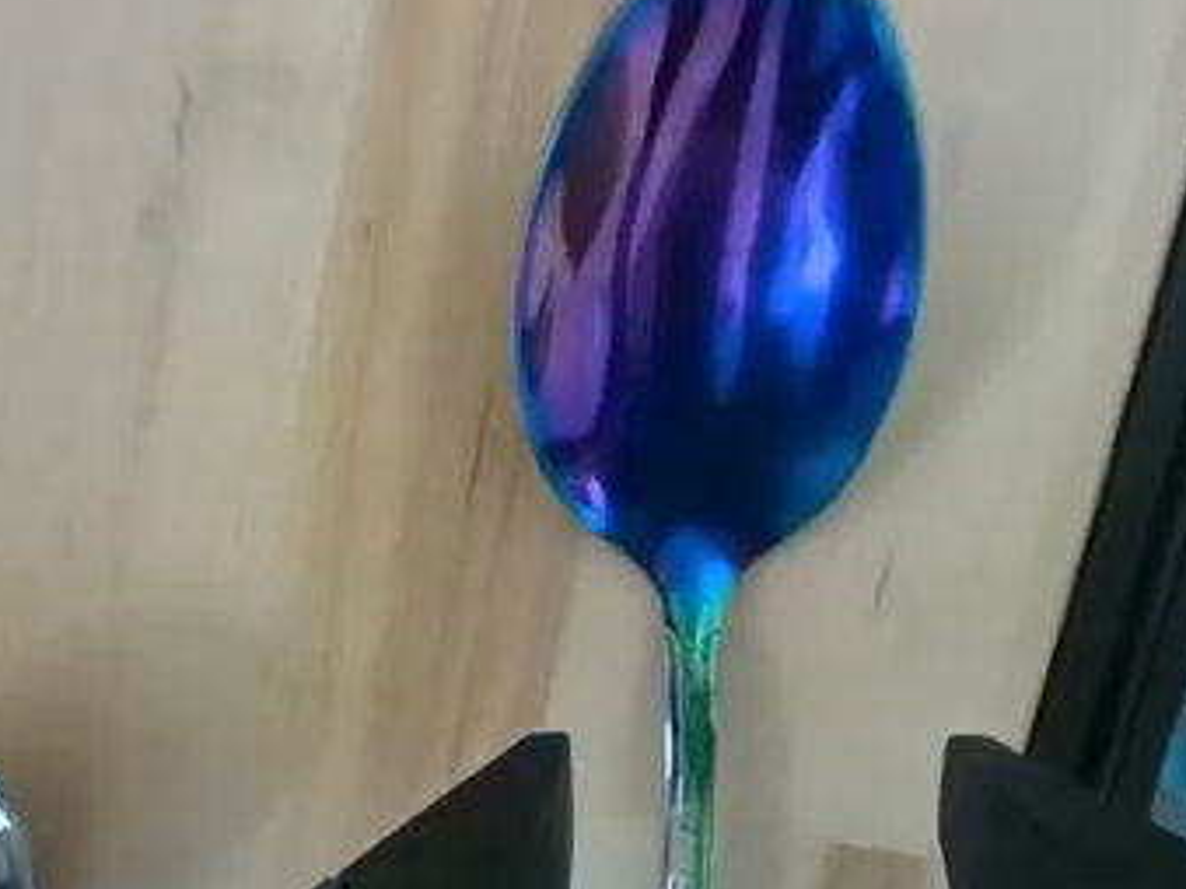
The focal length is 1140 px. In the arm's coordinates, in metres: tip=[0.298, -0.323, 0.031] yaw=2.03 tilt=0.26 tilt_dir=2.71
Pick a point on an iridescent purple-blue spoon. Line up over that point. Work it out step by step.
Iridescent purple-blue spoon: pixel (722, 278)
Going straight down, the gripper lands at: (696, 703)
Gap right in the image ~ -0.001 m
Gap up in the image ~ 0.048 m
Image right, in the arm's axes = (cos(yaw), sin(yaw)) = (cos(2.03), sin(2.03)) = (-0.443, 0.896)
Image up, in the arm's axes = (-sin(yaw), cos(yaw)) = (-0.896, -0.443)
Move = gap right * image right + gap up * image up = -0.001 * (-0.443, 0.896) + 0.048 * (-0.896, -0.443) = (-0.043, -0.022) m
Target = tip + move = (0.298, -0.323) + (-0.043, -0.022) = (0.255, -0.345) m
Distance to move = sqrt((-0.043)**2 + (-0.022)**2) = 0.048 m
Lined up already (within 0.02 m)? 0.048 >= 0.02, so no
